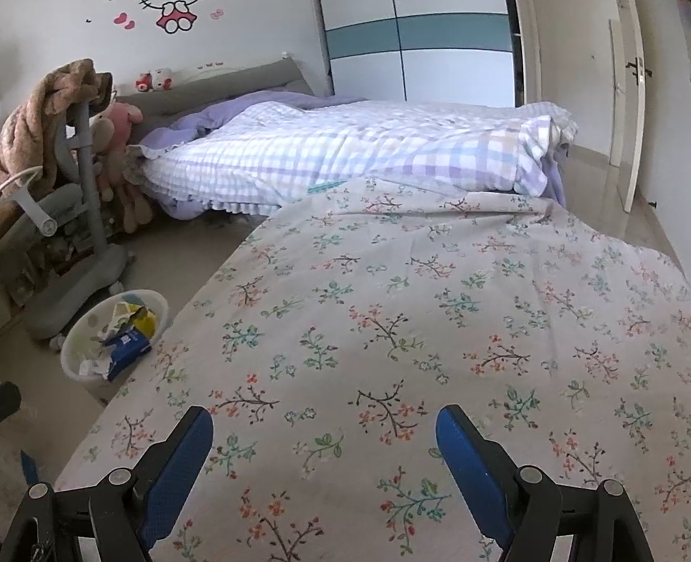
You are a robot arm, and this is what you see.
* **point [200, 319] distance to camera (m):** 0.34
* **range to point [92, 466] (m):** 0.18
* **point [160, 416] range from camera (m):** 0.22
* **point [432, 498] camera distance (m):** 0.16
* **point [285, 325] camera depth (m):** 0.31
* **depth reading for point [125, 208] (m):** 1.39
